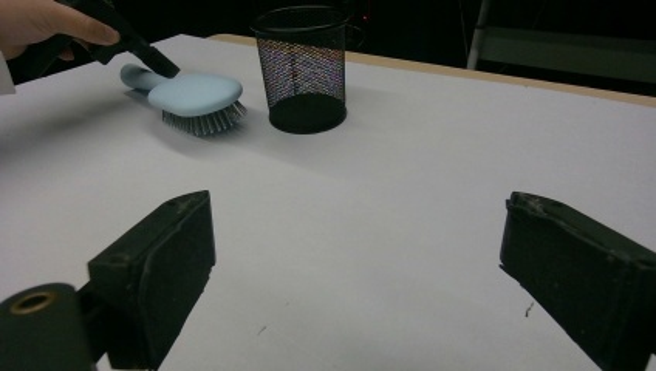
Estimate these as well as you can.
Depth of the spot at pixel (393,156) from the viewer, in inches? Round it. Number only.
12
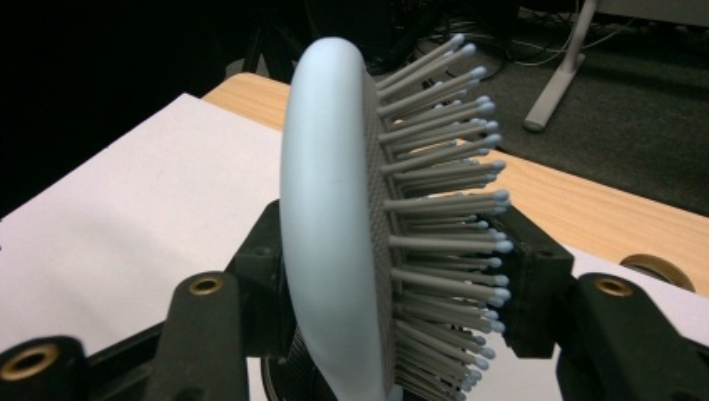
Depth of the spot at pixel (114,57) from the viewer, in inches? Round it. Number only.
40
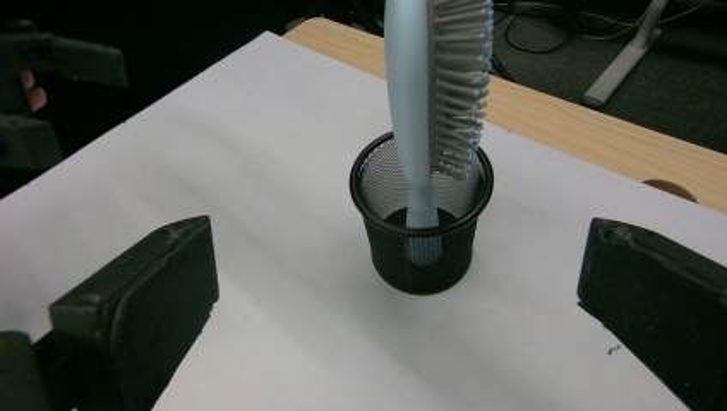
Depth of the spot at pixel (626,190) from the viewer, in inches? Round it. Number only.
13
